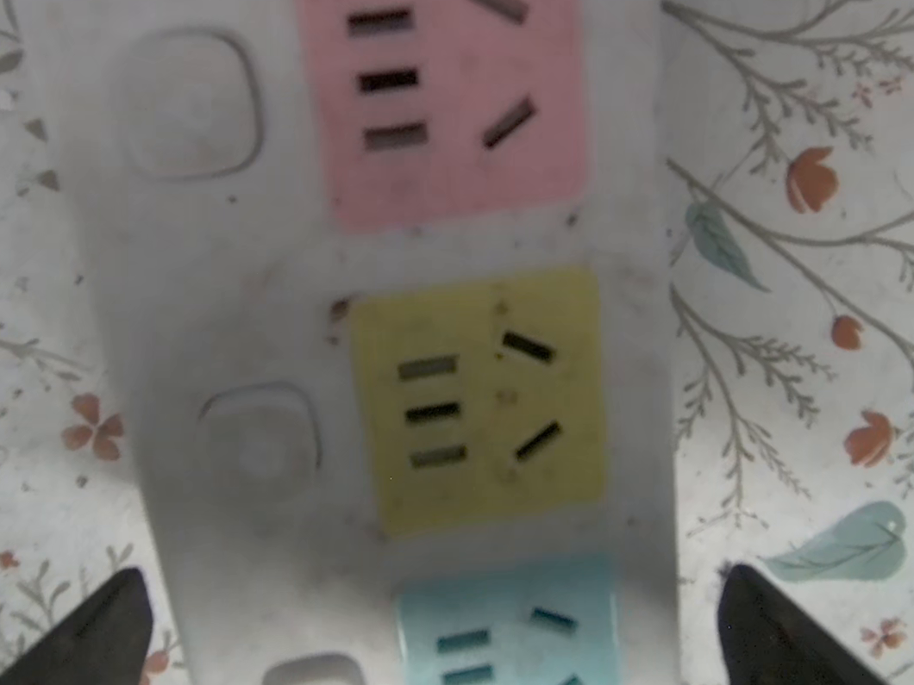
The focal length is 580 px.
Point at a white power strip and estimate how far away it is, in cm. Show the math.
Location: (354, 116)
Opposite edges: (90, 276), (664, 258)
Size in pixels = sqrt((664 - 90)^2 + (276 - 258)^2) = 574 px
Physical size: about 7.4 cm
Depth = focal length * physical size / size in pixels = 580 * 7.4 / 574 = 7.5 cm
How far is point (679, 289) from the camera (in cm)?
11.3
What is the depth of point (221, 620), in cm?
8.4
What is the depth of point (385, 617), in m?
0.087
